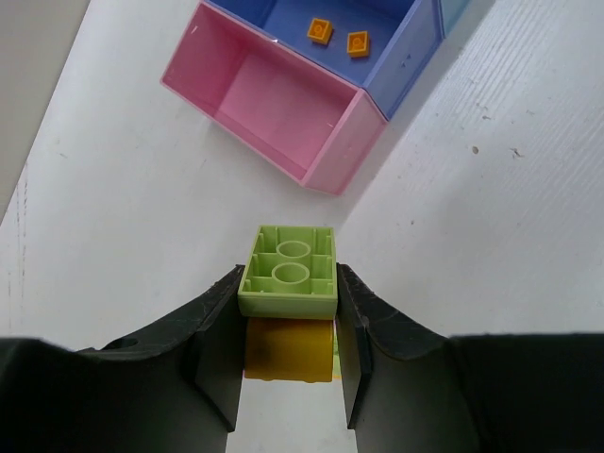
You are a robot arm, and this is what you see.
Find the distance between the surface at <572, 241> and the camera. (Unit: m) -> Approximately 0.248 m.
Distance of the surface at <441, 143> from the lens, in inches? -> Approximately 11.2 in.
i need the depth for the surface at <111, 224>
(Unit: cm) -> Approximately 43.1 cm.
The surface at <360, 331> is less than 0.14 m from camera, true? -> Yes.
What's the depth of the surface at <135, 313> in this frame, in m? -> Approximately 0.413 m.
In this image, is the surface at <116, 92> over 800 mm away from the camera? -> No.
